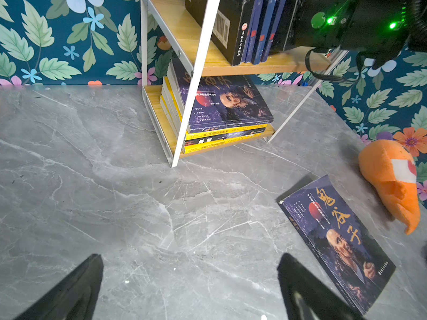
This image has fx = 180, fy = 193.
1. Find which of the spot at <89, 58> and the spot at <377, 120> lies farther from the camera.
The spot at <377, 120>
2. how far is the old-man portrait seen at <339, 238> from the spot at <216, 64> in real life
0.406m
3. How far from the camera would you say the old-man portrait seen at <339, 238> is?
0.403m
